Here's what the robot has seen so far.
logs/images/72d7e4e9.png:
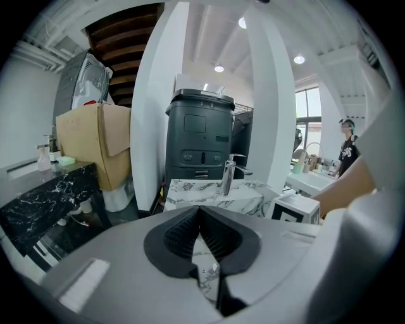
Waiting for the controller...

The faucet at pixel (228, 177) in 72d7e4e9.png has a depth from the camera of 360 millimetres.
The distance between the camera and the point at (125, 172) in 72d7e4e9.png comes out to 545 millimetres.
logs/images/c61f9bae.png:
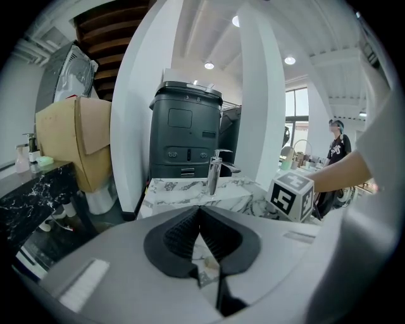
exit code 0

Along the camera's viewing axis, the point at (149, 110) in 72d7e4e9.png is 601 millimetres out.
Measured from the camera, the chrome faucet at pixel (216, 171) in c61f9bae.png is 328 millimetres away.
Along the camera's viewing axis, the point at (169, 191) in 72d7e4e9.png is 305 millimetres out.
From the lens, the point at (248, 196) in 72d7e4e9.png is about 377 millimetres away.
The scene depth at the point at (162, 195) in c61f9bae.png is 316 millimetres.
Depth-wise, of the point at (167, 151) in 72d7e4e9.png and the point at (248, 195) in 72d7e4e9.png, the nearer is the point at (248, 195) in 72d7e4e9.png.
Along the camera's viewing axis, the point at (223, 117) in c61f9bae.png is 1014 millimetres out.
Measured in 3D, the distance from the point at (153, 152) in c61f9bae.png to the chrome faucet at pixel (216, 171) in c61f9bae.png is 503 millimetres.
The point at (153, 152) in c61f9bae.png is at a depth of 636 millimetres.
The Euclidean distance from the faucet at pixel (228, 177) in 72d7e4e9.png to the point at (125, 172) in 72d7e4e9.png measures 638 millimetres.
